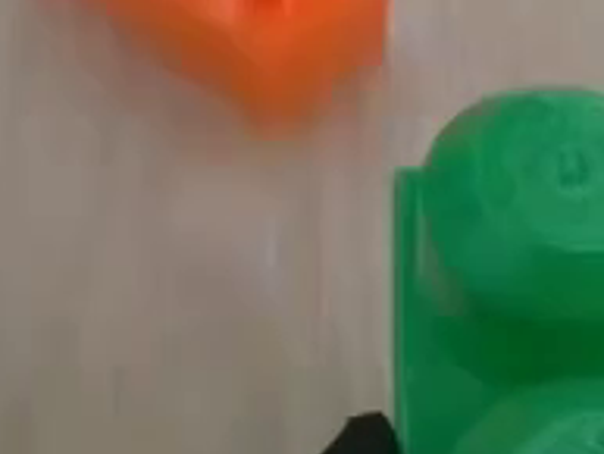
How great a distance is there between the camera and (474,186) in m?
0.088

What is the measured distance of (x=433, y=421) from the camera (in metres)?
0.090

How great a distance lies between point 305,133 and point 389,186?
0.059ft

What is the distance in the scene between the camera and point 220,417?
14.4 centimetres

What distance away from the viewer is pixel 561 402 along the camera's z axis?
0.251 ft

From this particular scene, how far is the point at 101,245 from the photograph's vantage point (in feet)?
0.528

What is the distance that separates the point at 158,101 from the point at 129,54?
0.041 ft

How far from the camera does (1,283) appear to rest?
6.16 inches

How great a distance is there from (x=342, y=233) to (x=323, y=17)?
3.5 centimetres

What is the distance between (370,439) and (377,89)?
97 millimetres

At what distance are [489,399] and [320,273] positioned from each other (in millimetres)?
72

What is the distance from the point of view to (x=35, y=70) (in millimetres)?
184

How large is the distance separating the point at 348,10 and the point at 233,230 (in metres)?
0.041

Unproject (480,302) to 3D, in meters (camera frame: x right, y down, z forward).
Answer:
(0.016, 0.007, 0.087)

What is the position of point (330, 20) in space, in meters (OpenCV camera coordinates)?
(0.005, -0.034, 0.169)

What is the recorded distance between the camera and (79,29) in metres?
0.190

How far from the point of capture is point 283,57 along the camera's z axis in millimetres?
165

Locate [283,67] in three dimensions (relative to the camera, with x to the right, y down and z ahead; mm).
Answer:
(-2, -25, 167)
